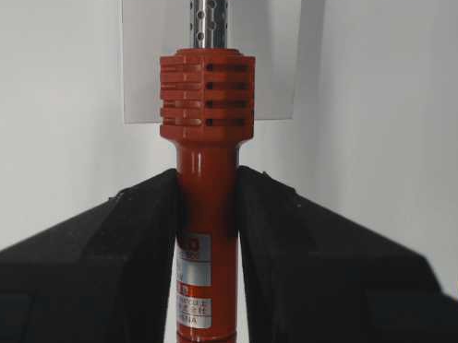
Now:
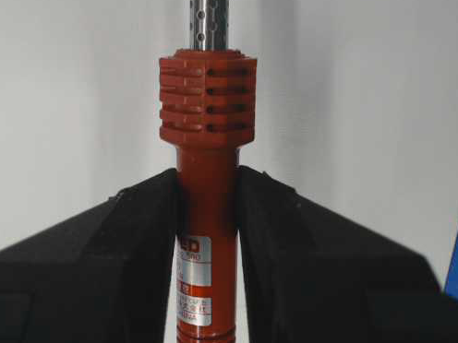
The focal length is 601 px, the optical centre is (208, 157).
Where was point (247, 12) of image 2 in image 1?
hidden
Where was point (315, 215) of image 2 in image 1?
on the gripper
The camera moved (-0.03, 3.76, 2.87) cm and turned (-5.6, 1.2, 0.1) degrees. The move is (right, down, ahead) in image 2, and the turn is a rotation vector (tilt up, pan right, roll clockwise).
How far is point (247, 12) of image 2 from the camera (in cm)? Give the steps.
Same point in image 1: hidden, so can't triangulate
Estimated depth ~ 20.1 cm
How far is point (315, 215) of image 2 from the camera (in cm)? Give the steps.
Same point in image 1: it moves with the camera, so can't triangulate
Estimated depth ~ 11.1 cm
